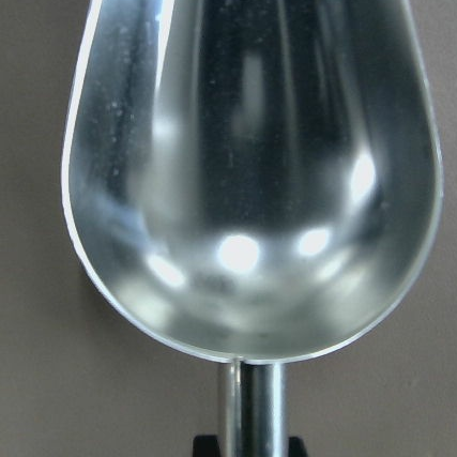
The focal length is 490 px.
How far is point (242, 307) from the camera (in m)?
0.14
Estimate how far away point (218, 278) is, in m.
0.14
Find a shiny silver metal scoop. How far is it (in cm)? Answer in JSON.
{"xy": [252, 163], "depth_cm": 15.0}
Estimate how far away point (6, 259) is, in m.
0.17
